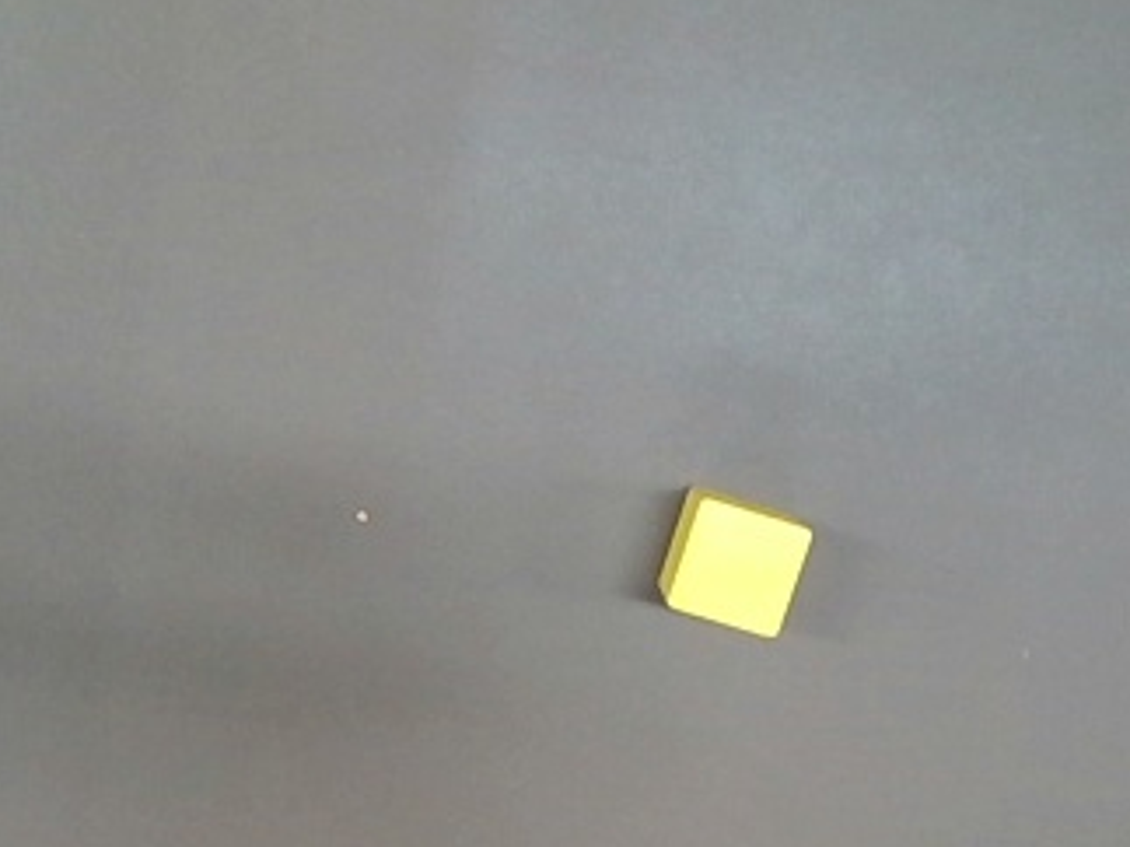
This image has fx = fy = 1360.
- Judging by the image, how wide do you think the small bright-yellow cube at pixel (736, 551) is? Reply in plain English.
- To grasp the small bright-yellow cube at pixel (736, 551), the gripper must open about 0.055m.
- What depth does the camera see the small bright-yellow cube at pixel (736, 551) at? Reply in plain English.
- The small bright-yellow cube at pixel (736, 551) lies at roughly 0.575m from the camera.
